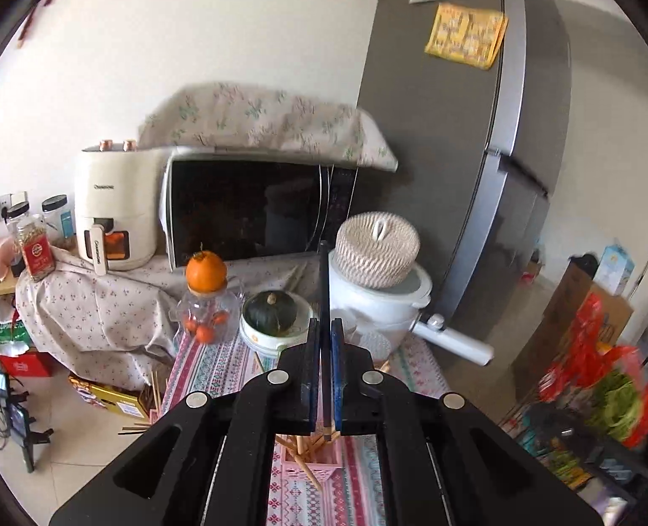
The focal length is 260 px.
the grey fridge seen at [476, 177] vs the air fryer seen at [113, 210] closest: the air fryer
the surface at [187, 159] → the air fryer seen at [113, 210] length: 22 centimeters
the microwave seen at [250, 210] depth from viewpoint: 56 centimeters
the orange seen at [205, 271] depth: 45 centimeters
the grey fridge seen at [476, 177] to the orange seen at [205, 271] dist: 64 centimeters
the dark green squash seen at [271, 309] depth (from camera): 51 centimeters
